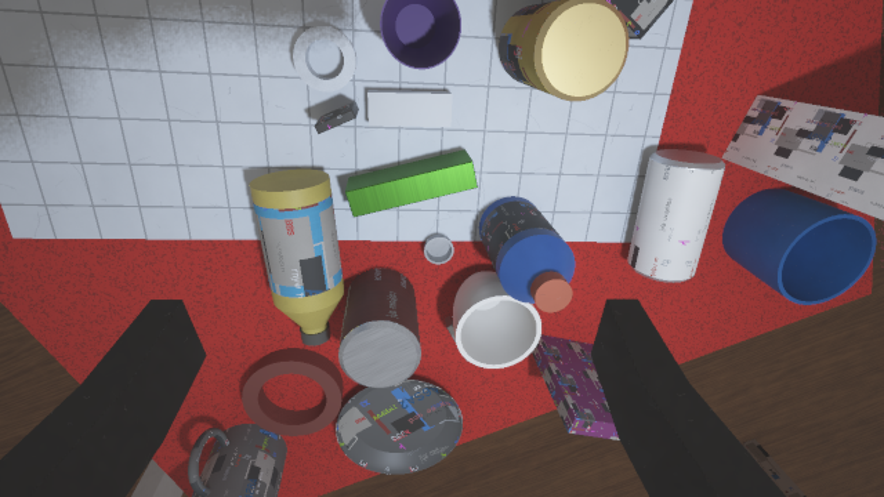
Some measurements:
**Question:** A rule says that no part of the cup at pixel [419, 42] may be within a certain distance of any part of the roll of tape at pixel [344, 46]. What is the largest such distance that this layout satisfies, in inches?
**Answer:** 1.3

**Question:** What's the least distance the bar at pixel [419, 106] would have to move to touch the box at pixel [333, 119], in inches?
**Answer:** 0.3

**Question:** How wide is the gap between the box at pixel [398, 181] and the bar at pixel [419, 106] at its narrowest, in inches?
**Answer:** 1.1

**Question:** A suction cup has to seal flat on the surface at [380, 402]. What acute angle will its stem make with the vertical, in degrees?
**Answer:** 0

